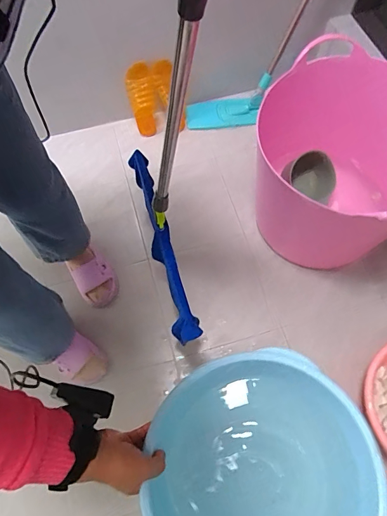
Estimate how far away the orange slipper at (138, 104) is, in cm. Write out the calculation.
Opposite edges: (135, 63), (149, 137)
Physical size across the line of sight ~ 24.4 cm
Apparent size = sqrt((149 - 135)**2 + (137 - 63)**2) = 75 px
Focal length ~ 370 px
Distance from the camera = focal length * physical size / apparent size = 370 * 24.4 / 75 = 120.4 cm
